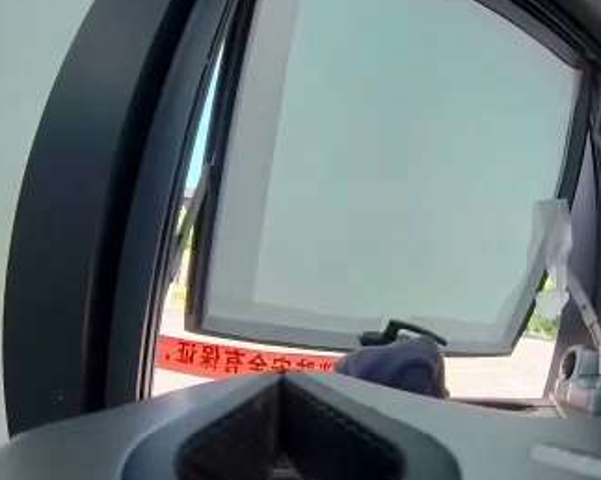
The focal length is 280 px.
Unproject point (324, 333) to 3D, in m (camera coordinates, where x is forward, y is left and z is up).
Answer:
(0.557, -0.050, -0.192)

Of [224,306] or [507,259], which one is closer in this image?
[224,306]

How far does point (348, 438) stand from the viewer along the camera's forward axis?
7.1 centimetres

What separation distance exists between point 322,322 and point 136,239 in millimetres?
437

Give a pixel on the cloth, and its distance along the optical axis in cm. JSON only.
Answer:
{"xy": [397, 363], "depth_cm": 15.5}

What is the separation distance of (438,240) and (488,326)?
0.30 metres

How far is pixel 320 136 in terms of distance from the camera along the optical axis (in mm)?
461

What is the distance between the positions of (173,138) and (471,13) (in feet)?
2.08

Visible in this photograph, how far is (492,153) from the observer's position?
0.52m

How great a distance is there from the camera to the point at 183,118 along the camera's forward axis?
0.672 feet

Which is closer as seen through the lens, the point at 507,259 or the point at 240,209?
the point at 240,209

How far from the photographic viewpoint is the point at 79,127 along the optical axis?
16.0cm

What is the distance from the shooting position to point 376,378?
0.506 feet

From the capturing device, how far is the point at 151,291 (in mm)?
198

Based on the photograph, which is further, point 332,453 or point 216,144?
point 216,144

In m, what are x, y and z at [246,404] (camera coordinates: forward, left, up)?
(0.081, 0.017, -0.052)

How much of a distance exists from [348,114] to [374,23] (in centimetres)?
17.9

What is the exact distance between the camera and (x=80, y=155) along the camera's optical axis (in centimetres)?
16.1
